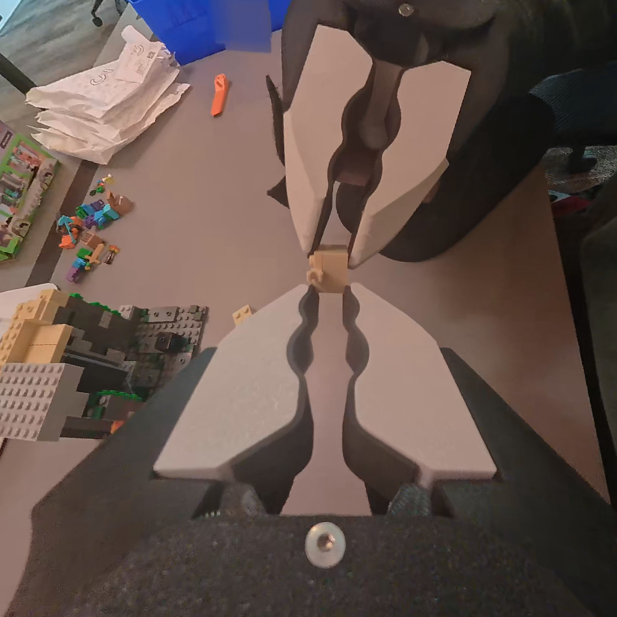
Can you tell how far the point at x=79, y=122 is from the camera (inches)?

20.9 inches

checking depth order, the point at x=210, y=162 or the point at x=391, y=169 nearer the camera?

the point at x=391, y=169

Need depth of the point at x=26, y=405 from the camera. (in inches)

8.9 inches

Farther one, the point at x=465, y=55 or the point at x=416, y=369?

the point at x=465, y=55

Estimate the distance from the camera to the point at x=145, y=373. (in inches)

12.8 inches

